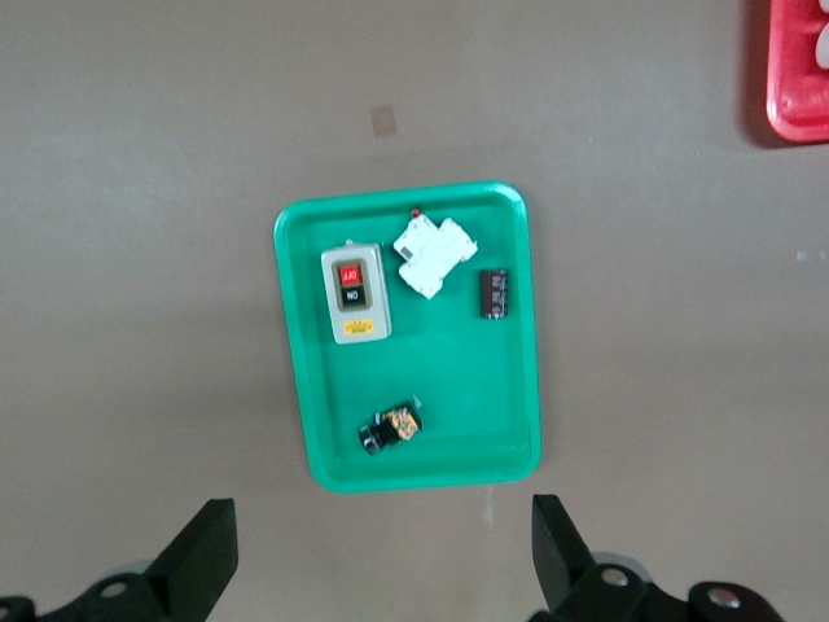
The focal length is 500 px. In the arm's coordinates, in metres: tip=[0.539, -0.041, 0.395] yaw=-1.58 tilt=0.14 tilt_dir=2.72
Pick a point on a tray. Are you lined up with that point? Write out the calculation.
Tray: pixel (470, 366)
Going straight down, the gripper lands at: (429, 294)
Gap right in the picture: about 0.046 m
Gap up in the picture: about -0.083 m
Picture right, in the arm's axes = (cos(yaw), sin(yaw)) = (cos(-1.58), sin(-1.58)) = (-0.009, -1.000)
Picture up, in the arm's axes = (-sin(yaw), cos(yaw)) = (1.000, -0.009)
Move = gap right * picture right + gap up * picture up = 0.046 * (-0.009, -1.000) + (-0.083) * (1.000, -0.009) = (-0.083, -0.045) m
Goal = tip + move = (0.539, -0.041) + (-0.083, -0.045) = (0.456, -0.086) m
Distance to move = sqrt((-0.083)^2 + (-0.045)^2) = 0.094 m
Lined up (within 0.02 m)? 0.094 >= 0.02, so no
